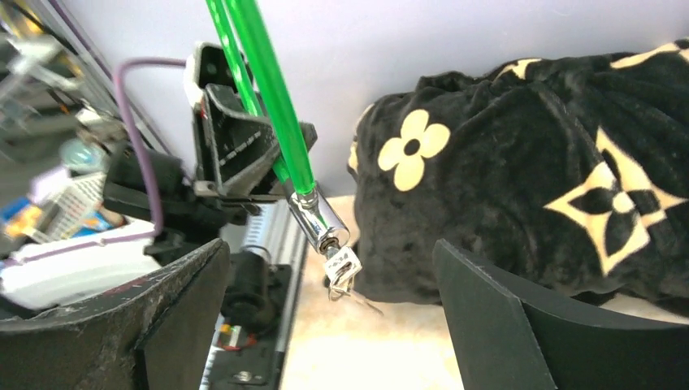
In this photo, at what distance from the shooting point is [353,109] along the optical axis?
630 mm

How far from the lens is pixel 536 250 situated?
0.404 metres

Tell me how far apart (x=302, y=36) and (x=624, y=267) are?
518mm

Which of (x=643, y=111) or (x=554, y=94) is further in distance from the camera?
(x=554, y=94)

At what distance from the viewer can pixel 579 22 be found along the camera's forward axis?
1.594 ft

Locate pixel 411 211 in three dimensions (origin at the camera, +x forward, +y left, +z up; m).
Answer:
(0.442, -0.084, -0.018)

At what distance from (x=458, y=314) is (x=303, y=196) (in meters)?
0.106

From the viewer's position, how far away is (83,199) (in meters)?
0.859

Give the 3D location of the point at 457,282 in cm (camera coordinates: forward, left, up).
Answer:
(11.9, -3.8, -2.9)

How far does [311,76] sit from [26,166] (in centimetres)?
313.4

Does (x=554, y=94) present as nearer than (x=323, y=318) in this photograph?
Yes

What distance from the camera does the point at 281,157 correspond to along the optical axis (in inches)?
9.52

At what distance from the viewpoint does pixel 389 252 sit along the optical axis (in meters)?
0.469

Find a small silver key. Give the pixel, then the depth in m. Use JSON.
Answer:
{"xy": [341, 269], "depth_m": 0.186}

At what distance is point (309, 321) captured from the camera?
1.833 feet

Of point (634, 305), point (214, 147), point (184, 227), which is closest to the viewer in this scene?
point (214, 147)

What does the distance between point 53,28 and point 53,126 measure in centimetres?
300.6

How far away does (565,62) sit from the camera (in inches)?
17.59
